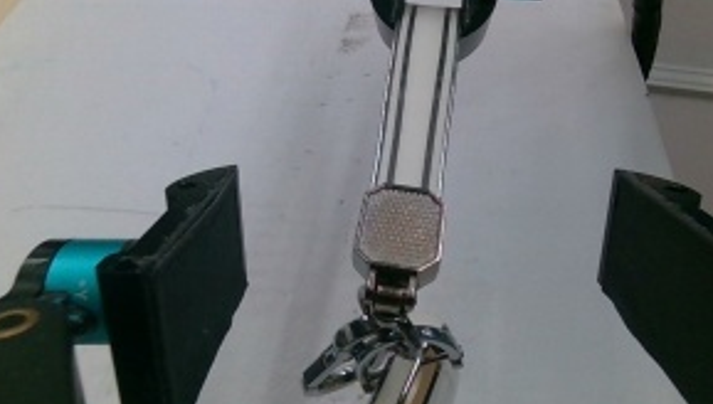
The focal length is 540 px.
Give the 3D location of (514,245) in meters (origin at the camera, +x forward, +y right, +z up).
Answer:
(0.298, 0.088, -0.024)

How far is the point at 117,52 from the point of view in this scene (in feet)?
1.337

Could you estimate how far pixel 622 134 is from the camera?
341 mm

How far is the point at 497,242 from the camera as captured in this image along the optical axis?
29.9cm

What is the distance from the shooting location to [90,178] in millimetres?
339

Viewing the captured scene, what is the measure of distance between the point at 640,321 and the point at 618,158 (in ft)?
0.873

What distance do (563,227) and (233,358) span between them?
19.2 centimetres

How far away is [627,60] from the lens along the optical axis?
38.2cm

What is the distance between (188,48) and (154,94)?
0.053 meters

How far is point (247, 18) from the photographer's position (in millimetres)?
426

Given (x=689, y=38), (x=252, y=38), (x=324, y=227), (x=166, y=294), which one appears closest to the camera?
(x=166, y=294)

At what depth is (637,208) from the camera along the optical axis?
0.306 feet

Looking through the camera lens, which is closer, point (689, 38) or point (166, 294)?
point (166, 294)

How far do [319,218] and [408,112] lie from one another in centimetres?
19.8

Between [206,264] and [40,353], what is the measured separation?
2.8 centimetres

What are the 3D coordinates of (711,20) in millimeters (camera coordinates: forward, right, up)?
(1294, 895, 456)

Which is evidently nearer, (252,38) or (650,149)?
(650,149)

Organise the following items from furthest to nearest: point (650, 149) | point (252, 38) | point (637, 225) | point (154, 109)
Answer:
point (252, 38), point (154, 109), point (650, 149), point (637, 225)

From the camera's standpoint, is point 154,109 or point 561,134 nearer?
point 561,134

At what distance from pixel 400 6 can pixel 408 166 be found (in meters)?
0.059

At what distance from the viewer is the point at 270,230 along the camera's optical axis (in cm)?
31.1

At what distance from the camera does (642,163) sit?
1.071ft

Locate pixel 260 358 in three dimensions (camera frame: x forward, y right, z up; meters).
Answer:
(0.268, -0.047, -0.077)
